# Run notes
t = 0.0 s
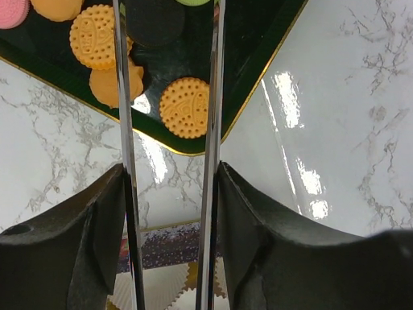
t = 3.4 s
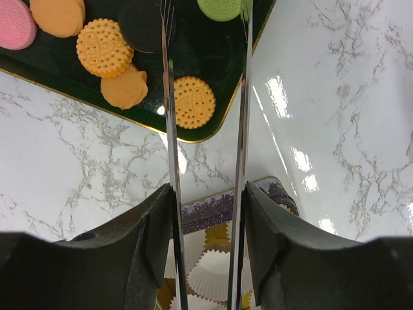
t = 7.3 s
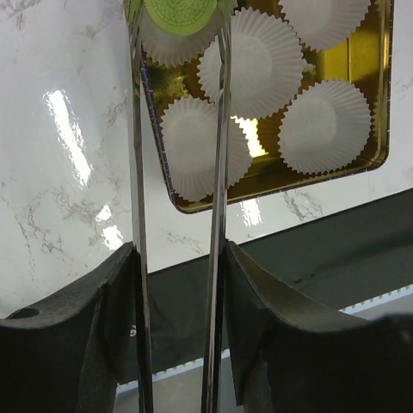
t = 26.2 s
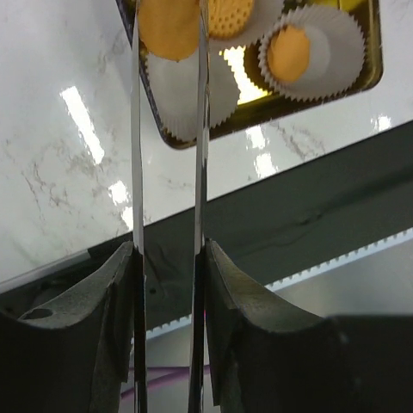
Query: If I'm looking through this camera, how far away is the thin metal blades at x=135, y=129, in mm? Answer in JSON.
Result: {"value_mm": 277}
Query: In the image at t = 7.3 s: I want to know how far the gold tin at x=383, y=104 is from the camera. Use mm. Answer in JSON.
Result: {"value_mm": 247}
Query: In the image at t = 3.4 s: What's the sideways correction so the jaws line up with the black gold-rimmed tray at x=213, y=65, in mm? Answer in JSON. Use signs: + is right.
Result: {"right_mm": 5}
